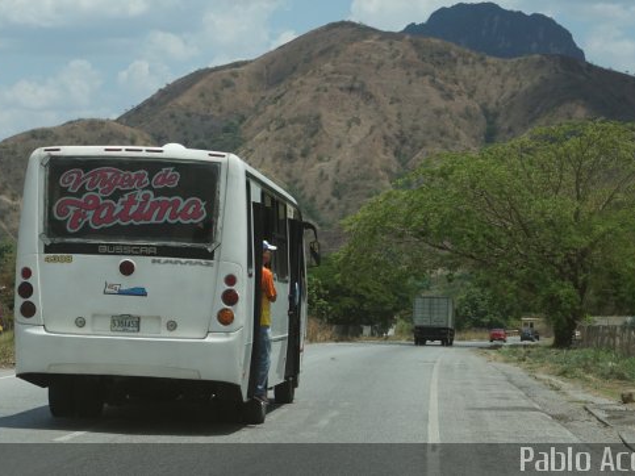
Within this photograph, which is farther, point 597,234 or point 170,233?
point 597,234

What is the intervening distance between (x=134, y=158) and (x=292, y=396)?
5.73 meters

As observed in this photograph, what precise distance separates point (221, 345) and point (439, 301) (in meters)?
57.0

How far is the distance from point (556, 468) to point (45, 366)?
17.5 ft

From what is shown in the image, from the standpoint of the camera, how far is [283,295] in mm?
14549

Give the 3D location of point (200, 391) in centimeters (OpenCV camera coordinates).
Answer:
(-130, 170, 1213)

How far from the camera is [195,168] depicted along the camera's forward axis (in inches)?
465

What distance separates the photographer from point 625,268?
157ft

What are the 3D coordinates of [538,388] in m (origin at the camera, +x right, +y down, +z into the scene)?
(4.31, 2.94, 21.47)

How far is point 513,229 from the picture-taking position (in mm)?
50112

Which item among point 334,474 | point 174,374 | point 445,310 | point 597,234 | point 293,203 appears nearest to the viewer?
point 334,474

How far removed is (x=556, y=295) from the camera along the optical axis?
47764 mm

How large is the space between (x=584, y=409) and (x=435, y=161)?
38.5 m

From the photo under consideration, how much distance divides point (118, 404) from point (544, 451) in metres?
5.96

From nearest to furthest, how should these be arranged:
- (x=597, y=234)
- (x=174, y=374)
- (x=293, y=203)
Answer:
(x=174, y=374), (x=293, y=203), (x=597, y=234)

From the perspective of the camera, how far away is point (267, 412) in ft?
48.4

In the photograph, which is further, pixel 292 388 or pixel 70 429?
pixel 292 388

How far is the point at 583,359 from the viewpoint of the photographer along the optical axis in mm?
31977

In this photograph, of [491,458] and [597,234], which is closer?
[491,458]

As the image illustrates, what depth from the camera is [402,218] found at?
53055 millimetres

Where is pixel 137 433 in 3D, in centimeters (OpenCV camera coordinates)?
(-193, 209, 1168)

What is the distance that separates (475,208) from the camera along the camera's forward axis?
50.1 meters

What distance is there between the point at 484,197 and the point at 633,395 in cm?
3228
